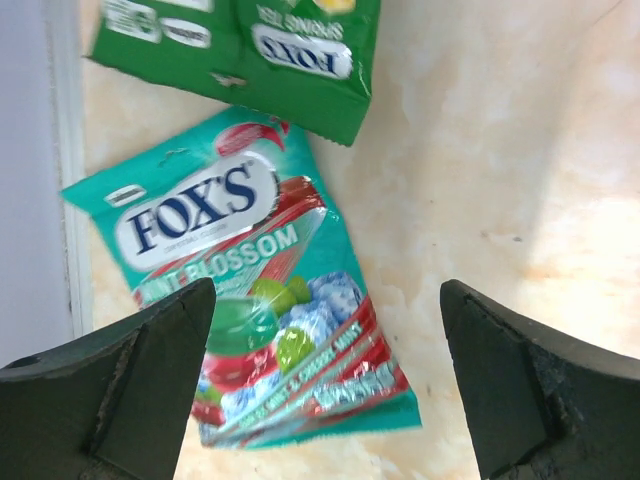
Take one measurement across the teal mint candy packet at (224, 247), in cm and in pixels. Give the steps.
True size ≈ 16.8 cm
Edges: (171, 139), (316, 435)
Size in the image = √((316 − 171)² + (435 − 139)²) = 330 px
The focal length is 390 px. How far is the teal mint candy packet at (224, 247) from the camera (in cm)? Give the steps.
Distance = focal length × true size / size in the image = 390 × 16.8 / 330 = 19.9 cm
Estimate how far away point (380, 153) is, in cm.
17.8
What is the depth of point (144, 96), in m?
0.198
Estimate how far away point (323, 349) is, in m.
0.187
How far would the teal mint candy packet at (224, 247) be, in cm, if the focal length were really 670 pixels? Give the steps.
Distance = focal length × true size / size in the image = 670 × 16.8 / 330 = 34.1 cm
